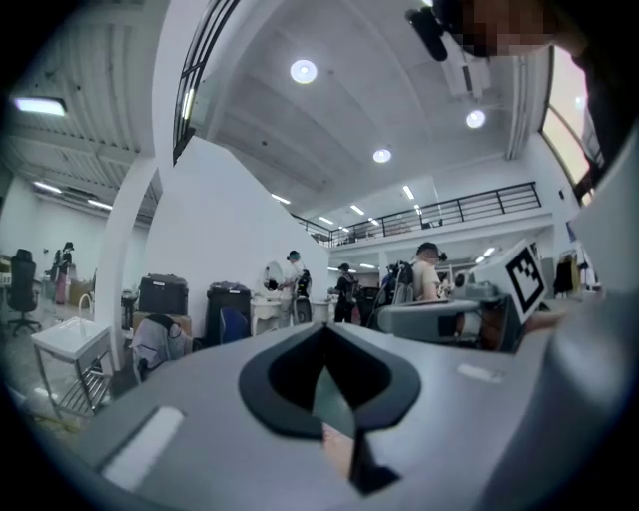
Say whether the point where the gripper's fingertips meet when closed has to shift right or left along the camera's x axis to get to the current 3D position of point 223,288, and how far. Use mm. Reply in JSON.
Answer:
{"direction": "left", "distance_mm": 1249}

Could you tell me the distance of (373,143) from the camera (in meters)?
4.842

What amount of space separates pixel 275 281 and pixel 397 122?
20.533 ft

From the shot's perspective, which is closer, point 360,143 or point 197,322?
point 197,322

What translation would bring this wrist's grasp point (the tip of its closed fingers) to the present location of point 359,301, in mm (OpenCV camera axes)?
(615, 760, 2157)

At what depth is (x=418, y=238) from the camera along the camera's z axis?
174.01 inches

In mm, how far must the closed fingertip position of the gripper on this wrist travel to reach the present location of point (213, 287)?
2159

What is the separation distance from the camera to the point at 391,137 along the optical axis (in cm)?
445.8

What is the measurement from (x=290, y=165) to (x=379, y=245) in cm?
511.7

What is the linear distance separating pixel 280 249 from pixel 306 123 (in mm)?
4477

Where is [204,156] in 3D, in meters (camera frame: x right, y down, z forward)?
(-2.222, -1.810, 2.162)

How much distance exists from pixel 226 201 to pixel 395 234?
5532 mm

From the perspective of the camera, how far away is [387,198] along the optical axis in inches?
292.77

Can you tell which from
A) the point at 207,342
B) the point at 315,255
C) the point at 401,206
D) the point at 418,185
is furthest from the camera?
the point at 401,206

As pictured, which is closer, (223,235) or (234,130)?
(223,235)

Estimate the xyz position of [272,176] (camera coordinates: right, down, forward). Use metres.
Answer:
(-2.336, -3.603, 6.640)

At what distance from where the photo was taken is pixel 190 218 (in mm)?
2020

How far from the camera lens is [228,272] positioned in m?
2.438

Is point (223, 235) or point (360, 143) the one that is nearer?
point (223, 235)

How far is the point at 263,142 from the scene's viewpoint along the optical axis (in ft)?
15.633

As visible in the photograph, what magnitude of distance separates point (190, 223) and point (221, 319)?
1.807m

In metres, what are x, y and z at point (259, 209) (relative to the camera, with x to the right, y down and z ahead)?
(-1.301, -0.883, 2.995)

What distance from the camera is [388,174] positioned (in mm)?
5903

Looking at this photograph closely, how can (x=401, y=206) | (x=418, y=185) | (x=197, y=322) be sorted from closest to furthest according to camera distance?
1. (x=197, y=322)
2. (x=418, y=185)
3. (x=401, y=206)

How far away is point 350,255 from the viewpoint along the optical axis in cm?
634.0

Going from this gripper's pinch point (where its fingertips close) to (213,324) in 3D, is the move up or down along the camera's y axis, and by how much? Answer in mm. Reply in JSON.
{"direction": "down", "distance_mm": 886}

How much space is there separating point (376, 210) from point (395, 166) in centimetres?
318.4
